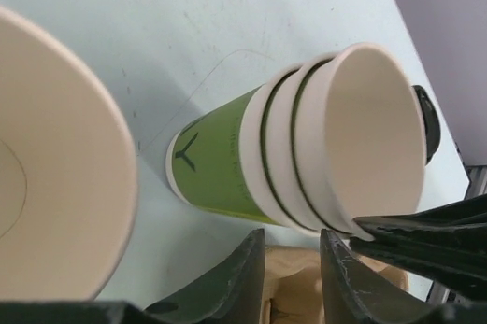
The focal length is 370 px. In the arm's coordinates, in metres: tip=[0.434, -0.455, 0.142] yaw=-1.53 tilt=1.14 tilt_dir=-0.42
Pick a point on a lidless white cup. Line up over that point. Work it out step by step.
Lidless white cup: at (357, 119)
Spot straight below the gripper: (163, 225)
Gap right in the picture ≈ 0.063 m
Gap up in the picture ≈ 0.061 m
Picture right, in the arm's axes = (cos(yaw), sin(yaw)) = (cos(-1.53), sin(-1.53)) = (0.041, -0.999)
Picture up, in the arm's axes = (-sin(yaw), cos(yaw)) = (0.999, 0.041)
Move = gap right × picture right + gap up × picture up = 0.063 × (0.041, -0.999) + 0.061 × (0.999, 0.041) = (0.064, -0.060) m
New position = tip + move = (0.434, -0.455) + (0.064, -0.060) = (0.498, -0.515) m
Distance to move = √(0.064² + (-0.060)²) = 0.088 m
Lined up to begin with (within 0.02 m)? 0.088 ≥ 0.02, so no
